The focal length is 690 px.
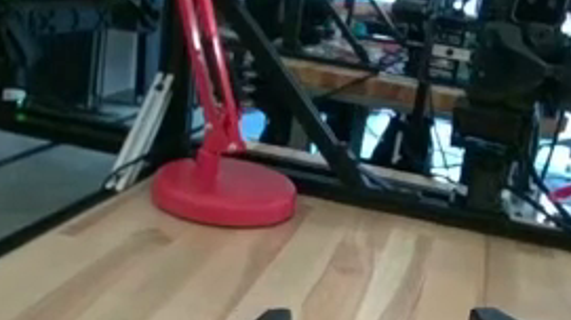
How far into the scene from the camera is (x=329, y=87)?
1760 millimetres

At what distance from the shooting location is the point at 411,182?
816 millimetres

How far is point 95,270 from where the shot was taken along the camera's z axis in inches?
20.86

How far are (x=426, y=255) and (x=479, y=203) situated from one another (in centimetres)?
13.6

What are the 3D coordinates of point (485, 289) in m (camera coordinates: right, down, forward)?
(0.178, 0.115, 0.590)

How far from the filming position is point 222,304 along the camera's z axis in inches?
19.85

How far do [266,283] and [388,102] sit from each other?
47.44 inches

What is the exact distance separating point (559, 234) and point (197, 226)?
38.3 centimetres

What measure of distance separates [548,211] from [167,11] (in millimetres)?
472

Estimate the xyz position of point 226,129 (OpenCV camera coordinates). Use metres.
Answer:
(-0.058, -0.029, 0.702)

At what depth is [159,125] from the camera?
769mm

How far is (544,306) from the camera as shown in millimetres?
570

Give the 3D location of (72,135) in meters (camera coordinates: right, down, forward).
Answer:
(-0.261, -0.028, 0.875)

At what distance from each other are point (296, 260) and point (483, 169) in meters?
0.259

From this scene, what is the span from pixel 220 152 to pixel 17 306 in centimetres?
28.7

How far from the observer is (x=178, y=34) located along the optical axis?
0.773 m

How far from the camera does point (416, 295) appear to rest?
55.8cm

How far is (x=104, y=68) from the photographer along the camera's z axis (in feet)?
3.503
